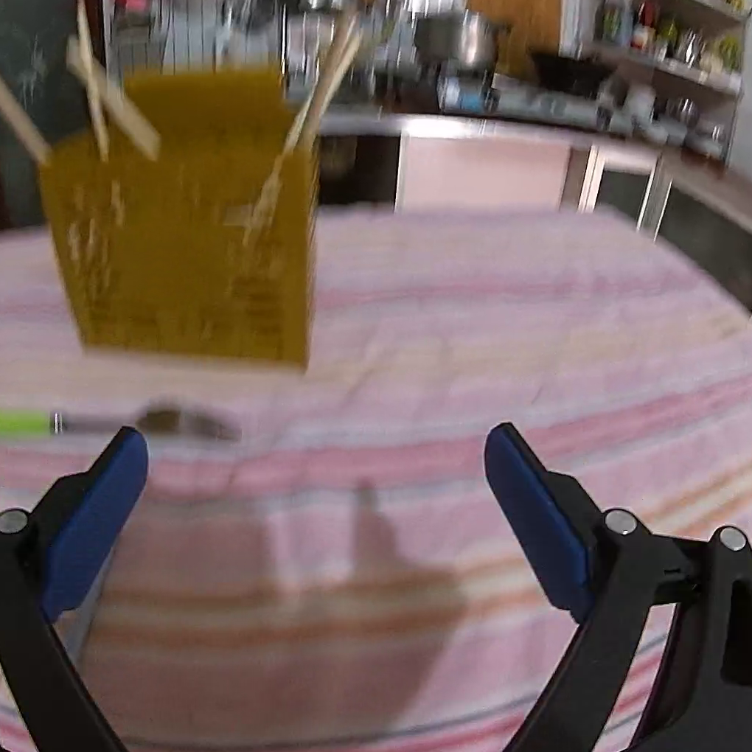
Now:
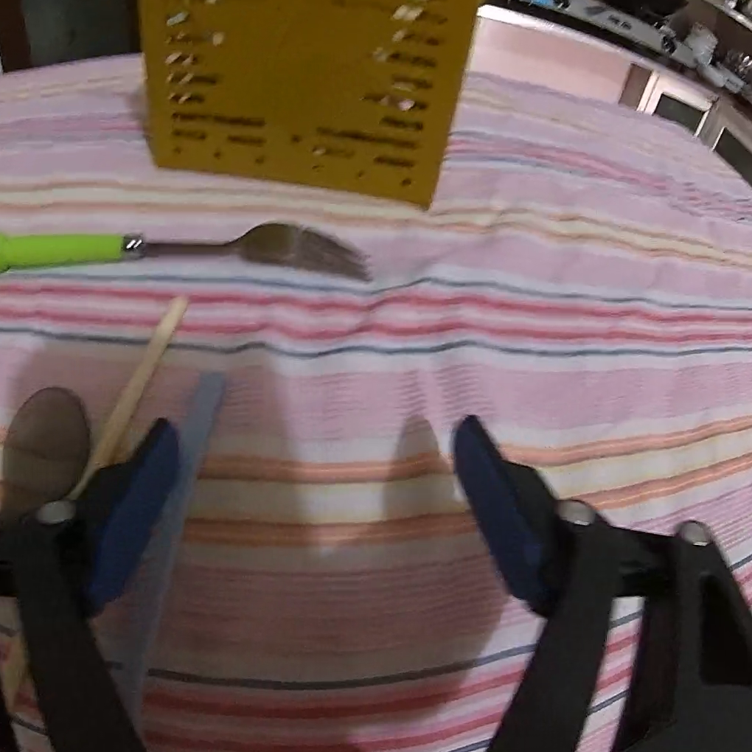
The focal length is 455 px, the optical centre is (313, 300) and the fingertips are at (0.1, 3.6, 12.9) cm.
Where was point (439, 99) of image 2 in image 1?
[289, 280]
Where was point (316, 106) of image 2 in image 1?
[195, 293]
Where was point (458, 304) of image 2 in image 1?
[309, 461]
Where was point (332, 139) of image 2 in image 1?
[214, 320]
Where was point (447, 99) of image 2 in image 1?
[297, 279]
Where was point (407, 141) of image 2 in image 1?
[273, 317]
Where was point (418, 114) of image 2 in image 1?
[276, 294]
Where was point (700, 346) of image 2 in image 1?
[581, 454]
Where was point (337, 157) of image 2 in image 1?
[220, 333]
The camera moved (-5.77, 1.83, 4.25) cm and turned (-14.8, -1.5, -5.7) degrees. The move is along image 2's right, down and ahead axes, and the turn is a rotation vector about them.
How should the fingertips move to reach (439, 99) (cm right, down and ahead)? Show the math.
Match in image 1: (289, 280)
Lens distortion: too large to triangulate
Depth by eye: about 18.5 cm
Right of the camera: about 5.7 cm
Down from the camera: about -9.0 cm
Offset = (right, down, depth) - fingertips = (5.7, -9.0, 18.5) - (0.1, 3.6, 12.9) = (5.6, -12.6, 5.6) cm
Between the fingers? no
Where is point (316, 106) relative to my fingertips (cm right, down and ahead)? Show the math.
Match in image 1: (195, 293)
Lens distortion: small
With the camera's turn undone = (195, 293) rotated by (14.8, 1.5, 5.7) degrees = (210, 161)
Shift in x = 210 - 316 = -106 px
Pixels from centre = 210 - 313 = -103 px
Depth = (focal length * move right - pixels from centre * move ahead) / shift = (455 * (-5.77) - (-103) * 4.25) / (-106) = (-2625.35 - (-437.75)) / (-106) = -2187.6 / (-106) = 20.6 cm
Right of the camera: about 0.2 cm
Down from the camera: about -9.4 cm
Offset = (right, down, depth) - fingertips = (0.2, -9.4, 20.6) - (0.1, 3.6, 12.9) = (0.1, -13.0, 7.7) cm
Between the fingers? no
